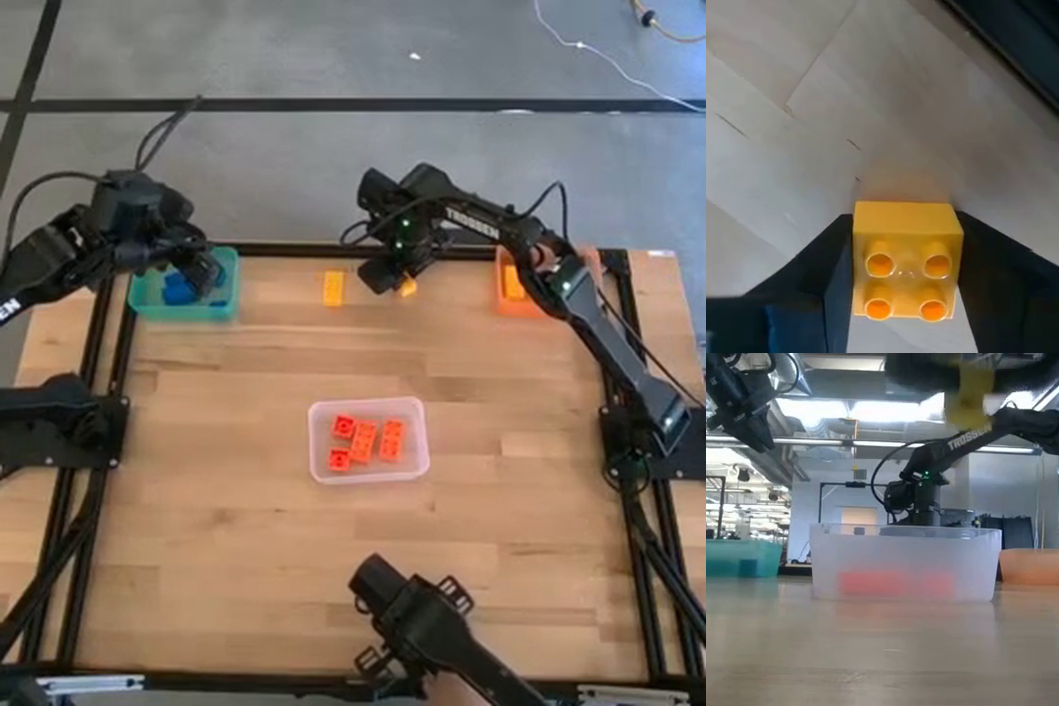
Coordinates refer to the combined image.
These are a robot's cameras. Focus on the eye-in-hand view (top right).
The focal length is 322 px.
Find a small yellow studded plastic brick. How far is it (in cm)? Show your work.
Position in the image: (907, 260)
Edges: (906, 316), (909, 202)
Size in the image = sqrt((909 - 906)^2 + (316 - 202)^2) = 114 px
Real size ≈ 3.6 cm
Distance = focal length * real size / size in the image = 322 * 3.6 / 114 = 10.2 cm
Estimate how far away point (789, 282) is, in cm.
6.3
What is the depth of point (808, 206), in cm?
11.5
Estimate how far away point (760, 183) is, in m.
0.114
